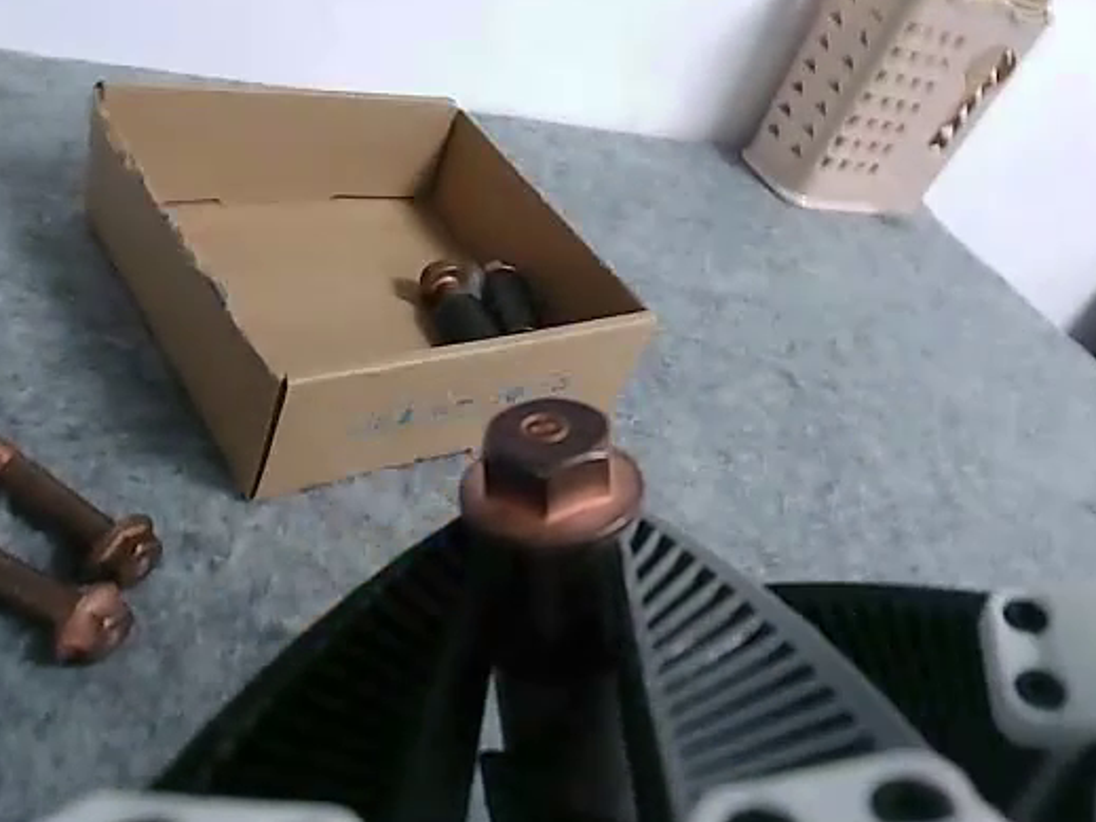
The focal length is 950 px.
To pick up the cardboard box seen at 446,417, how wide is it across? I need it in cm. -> 16.8
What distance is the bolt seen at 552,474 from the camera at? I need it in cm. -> 10.0
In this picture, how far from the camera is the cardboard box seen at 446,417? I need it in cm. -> 30.2
